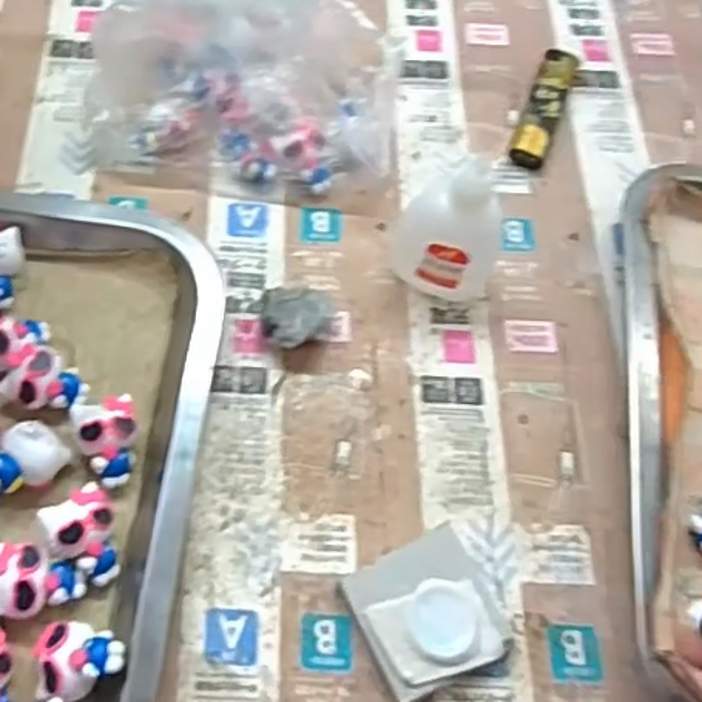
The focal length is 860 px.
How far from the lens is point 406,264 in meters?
0.41

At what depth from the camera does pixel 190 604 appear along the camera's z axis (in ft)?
1.10

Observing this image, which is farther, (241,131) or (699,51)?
(699,51)

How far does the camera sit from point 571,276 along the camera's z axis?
1.413ft

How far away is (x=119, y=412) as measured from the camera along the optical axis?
341mm

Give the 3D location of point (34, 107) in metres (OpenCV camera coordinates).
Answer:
(-0.165, -0.127, 0.426)

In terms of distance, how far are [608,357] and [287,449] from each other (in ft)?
0.51

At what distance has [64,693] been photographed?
29.7 centimetres

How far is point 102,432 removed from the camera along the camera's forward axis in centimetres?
33.6

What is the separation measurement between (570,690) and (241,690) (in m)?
0.12

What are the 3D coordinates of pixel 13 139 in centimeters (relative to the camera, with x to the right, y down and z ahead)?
(-17.3, -10.8, 41.8)

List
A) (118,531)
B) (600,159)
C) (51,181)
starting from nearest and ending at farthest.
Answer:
(118,531) < (51,181) < (600,159)

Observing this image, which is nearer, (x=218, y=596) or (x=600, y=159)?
(x=218, y=596)

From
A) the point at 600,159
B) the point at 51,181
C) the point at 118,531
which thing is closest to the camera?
the point at 118,531

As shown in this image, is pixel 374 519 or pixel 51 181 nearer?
pixel 374 519

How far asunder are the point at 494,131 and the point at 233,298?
17.1 cm

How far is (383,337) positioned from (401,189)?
8.5 centimetres

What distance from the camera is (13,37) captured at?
0.44 meters

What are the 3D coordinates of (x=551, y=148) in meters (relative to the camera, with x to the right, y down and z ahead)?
(0.104, -0.107, 0.461)

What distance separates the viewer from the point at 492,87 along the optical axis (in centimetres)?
47.5

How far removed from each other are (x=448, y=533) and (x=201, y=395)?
0.11m

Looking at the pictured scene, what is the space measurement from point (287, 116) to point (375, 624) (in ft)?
0.76

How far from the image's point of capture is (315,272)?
1.343 feet
